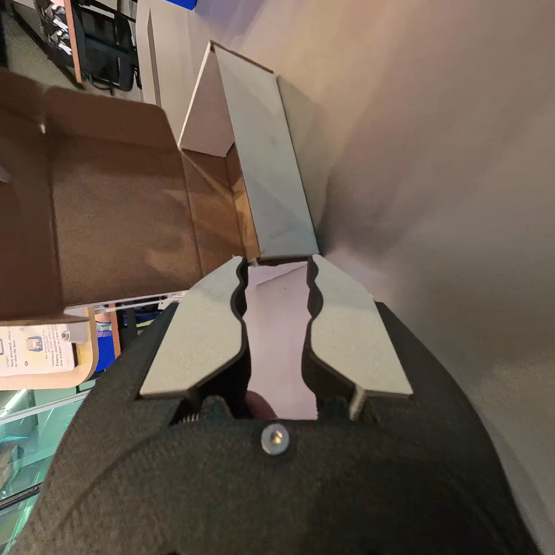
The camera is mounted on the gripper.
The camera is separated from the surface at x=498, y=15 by 8 centimeters.
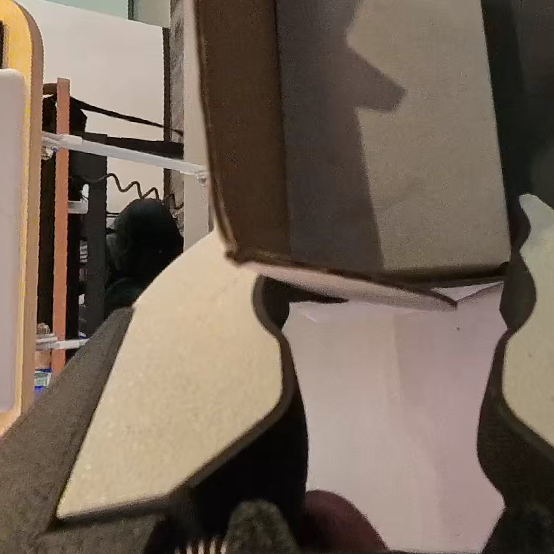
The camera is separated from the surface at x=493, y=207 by 9 centimeters.
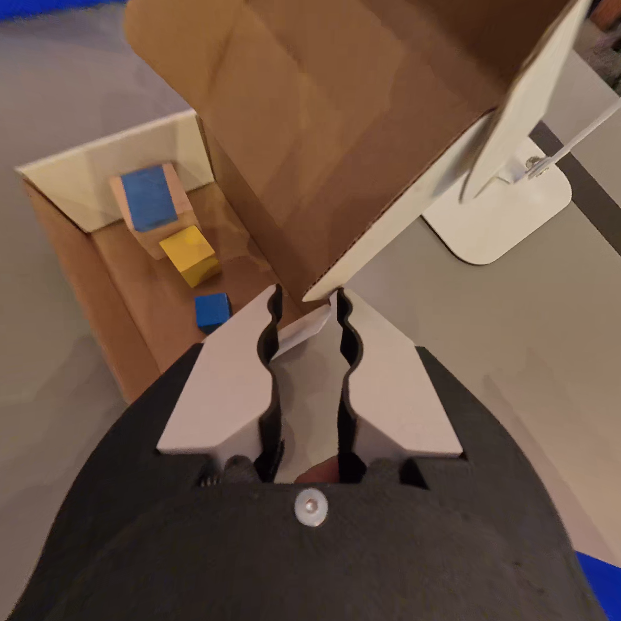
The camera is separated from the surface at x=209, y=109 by 17 centimeters.
